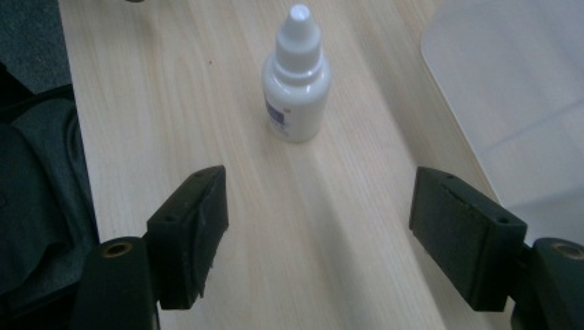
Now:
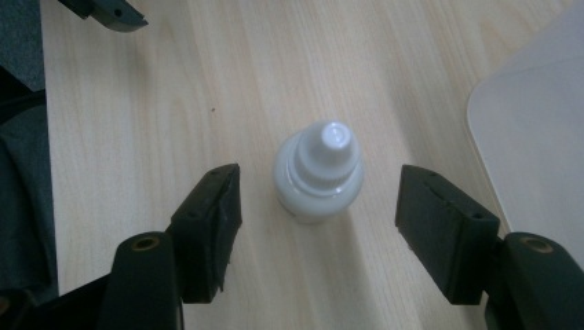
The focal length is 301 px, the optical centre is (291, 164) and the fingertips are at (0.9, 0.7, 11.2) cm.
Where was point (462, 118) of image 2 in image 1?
[417, 52]
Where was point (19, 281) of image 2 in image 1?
[48, 238]
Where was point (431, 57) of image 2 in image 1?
[388, 6]
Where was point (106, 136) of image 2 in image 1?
[123, 91]
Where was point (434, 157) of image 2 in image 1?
[397, 83]
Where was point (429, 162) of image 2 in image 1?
[393, 88]
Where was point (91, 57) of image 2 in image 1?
[104, 28]
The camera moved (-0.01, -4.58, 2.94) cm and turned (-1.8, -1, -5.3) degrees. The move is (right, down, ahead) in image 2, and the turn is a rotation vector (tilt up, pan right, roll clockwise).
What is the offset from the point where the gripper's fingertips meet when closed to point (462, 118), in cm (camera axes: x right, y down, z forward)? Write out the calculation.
In image 1: (417, 52)
Lens distortion: small
With the camera's turn undone = (417, 52) rotated by (1.8, 1, 5.3) degrees = (435, 53)
Disparity in y = 53 − 118 = -65 px
Pixels from centre = 53 − 164 = -111 px
Depth = (focal length × move down − pixels from centre × move ahead) / disparity = (301 × (-4.58) − (-111) × 2.94) / (-65) = (-1378.58 − (-326.34)) / (-65) = -1052.24 / (-65) = 16.2 cm
Right of the camera = (x − centre x) × depth / focal length = (462 − 291) × 16.2 / 301 = 9.2 cm
Down from the camera = (y − centre y) × depth / focal length = (118 − 164) × 16.2 / 301 = -2.5 cm
From the fingertips = (right, down, depth) − fingertips = (9.2, -2.5, 16.2) − (0.9, 0.7, 11.2) = (8.3, -3.2, 5.0) cm
If I closed now, would that point be between the fingertips? no
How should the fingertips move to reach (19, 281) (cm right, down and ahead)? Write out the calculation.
In image 1: (48, 238)
Lens distortion: small
With the camera's turn undone = (48, 238) rotated by (1.8, 1, 5.3) degrees = (53, 205)
Disparity in y = 205 − 281 = -76 px
Pixels from centre = 205 − 164 = 41 px
Depth = (focal length × move down − pixels from centre × move ahead) / disparity = (301 × (-4.58) − 41 × 2.94) / (-76) = (-1378.58 − 120.54) / (-76) = -1499.12 / (-76) = 19.7 cm
Right of the camera = (x − centre x) × depth / focal length = (19 − 291) × 19.7 / 301 = -17.8 cm
Down from the camera = (y − centre y) × depth / focal length = (281 − 164) × 19.7 / 301 = 7.7 cm
From the fingertips = (right, down, depth) − fingertips = (-17.8, 7.7, 19.7) − (0.9, 0.7, 11.2) = (-18.7, 7.0, 8.5) cm
If I closed now, would that point be between the fingertips? no
